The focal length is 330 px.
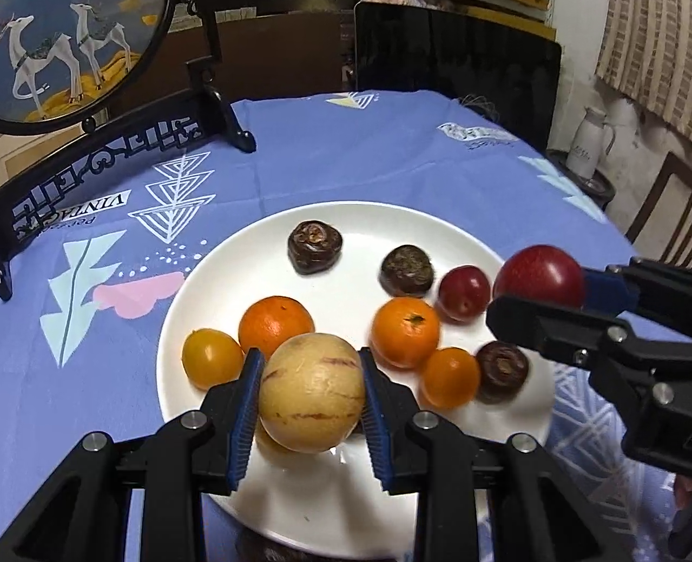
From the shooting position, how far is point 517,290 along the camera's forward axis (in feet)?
0.355

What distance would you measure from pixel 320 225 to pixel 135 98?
1.053m

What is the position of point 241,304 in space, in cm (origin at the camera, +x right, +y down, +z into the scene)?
(-7.6, 1.7, 23.2)

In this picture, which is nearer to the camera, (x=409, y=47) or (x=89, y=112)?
(x=89, y=112)

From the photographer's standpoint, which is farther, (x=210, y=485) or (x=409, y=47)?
(x=409, y=47)

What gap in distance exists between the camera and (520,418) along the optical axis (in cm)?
17.4

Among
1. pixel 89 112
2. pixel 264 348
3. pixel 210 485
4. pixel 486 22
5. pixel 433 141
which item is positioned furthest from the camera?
pixel 486 22

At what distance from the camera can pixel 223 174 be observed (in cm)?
37.3

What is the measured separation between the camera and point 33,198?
10.26 inches

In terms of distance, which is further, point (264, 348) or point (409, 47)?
point (409, 47)

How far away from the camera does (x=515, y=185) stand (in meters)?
0.370

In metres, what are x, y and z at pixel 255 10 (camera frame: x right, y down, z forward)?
(-0.272, -0.906, 0.805)

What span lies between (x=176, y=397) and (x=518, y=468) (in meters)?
0.170

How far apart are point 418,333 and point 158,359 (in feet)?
0.503

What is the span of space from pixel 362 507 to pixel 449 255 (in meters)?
0.197

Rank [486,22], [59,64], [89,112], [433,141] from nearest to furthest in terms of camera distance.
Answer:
1. [59,64]
2. [89,112]
3. [433,141]
4. [486,22]

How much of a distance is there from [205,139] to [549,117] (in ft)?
4.966

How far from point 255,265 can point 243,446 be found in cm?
18.6

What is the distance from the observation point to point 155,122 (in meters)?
0.348

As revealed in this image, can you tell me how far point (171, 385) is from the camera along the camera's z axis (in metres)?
0.164

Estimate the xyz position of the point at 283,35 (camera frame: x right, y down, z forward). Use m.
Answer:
(-0.179, -0.803, 0.857)

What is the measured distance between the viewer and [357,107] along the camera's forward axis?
0.524 m

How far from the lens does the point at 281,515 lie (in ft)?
0.433
